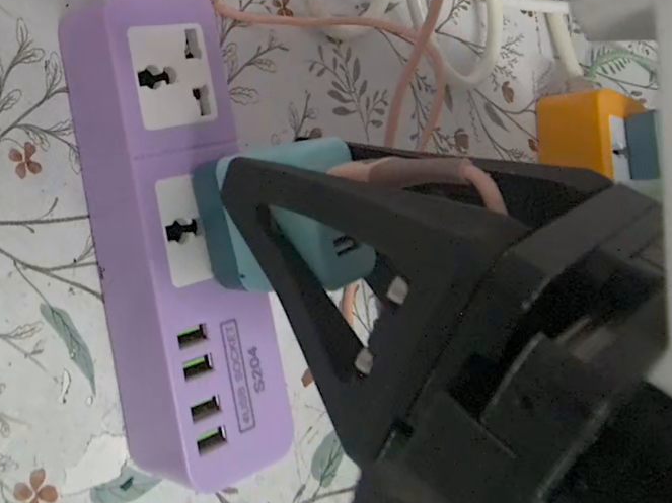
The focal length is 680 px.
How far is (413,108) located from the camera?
0.358 metres

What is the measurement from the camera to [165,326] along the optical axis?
0.216 meters

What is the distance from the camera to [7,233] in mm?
207

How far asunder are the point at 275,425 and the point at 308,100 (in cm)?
13.2

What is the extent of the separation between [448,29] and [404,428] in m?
0.254

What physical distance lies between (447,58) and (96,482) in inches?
10.14

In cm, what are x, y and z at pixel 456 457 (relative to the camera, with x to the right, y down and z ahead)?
(1.9, 3.6, 15.9)

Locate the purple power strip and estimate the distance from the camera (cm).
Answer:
(178, 241), 22.0 cm

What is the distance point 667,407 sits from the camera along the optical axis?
0.160 meters

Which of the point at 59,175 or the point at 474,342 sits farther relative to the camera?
the point at 59,175

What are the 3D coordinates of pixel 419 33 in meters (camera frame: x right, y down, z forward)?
(0.038, -0.097, 0.353)

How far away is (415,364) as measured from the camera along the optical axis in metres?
0.171

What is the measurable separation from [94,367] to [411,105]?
199mm

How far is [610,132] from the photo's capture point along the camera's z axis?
17.19 inches

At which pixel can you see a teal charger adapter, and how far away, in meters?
(325, 253), 0.197 meters

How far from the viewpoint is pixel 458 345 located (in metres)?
0.166

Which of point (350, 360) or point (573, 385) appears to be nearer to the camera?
point (573, 385)

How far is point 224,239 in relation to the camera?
22.4 centimetres
